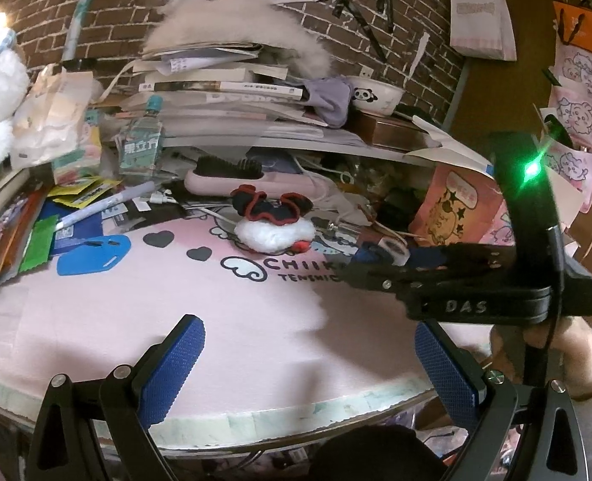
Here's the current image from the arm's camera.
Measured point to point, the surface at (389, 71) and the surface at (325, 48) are 21.1 cm apart.
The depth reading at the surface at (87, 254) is 16.3 cm.
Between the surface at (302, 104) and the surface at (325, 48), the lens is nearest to the surface at (302, 104).
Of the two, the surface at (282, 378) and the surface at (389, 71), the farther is the surface at (389, 71).
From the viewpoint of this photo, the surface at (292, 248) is 24.4 cm away.
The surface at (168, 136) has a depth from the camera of 28.5 cm.
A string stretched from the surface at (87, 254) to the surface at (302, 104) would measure 35.5 cm.
